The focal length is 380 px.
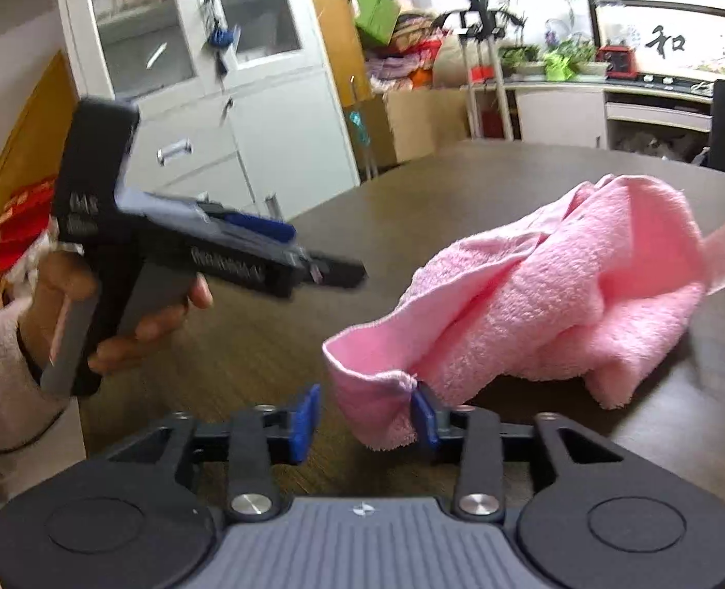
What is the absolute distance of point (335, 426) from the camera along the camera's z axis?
0.722 ft

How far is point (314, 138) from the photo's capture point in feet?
4.155

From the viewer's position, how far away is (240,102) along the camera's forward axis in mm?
1051

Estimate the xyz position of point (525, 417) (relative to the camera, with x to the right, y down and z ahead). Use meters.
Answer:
(0.090, 0.067, 0.190)

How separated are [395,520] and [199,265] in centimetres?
15.6

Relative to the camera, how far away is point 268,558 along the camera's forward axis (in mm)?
45

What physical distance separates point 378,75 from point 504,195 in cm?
178.5

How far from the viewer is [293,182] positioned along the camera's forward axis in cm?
126.3

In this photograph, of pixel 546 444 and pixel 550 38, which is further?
pixel 550 38

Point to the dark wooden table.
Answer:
[714, 404]

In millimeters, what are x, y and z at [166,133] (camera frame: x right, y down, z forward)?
(-574, -474, 950)

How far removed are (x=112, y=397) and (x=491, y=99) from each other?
191.3 cm

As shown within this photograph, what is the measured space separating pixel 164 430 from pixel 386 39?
233.7 centimetres

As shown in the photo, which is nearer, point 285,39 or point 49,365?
point 49,365

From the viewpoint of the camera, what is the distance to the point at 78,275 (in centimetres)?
16.6

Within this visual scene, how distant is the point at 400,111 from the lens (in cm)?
154.0

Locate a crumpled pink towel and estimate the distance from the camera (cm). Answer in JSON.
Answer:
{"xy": [559, 295], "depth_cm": 17.6}

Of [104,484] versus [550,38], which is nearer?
[104,484]

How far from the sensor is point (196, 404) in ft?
0.868
